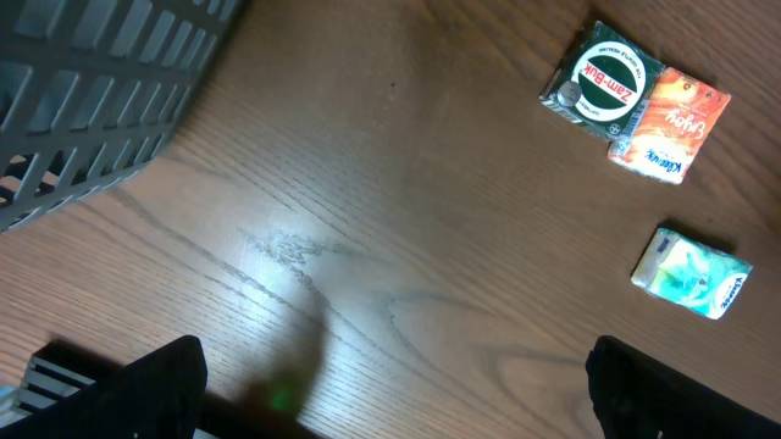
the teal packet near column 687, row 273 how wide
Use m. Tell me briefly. Something like 0.051 m.
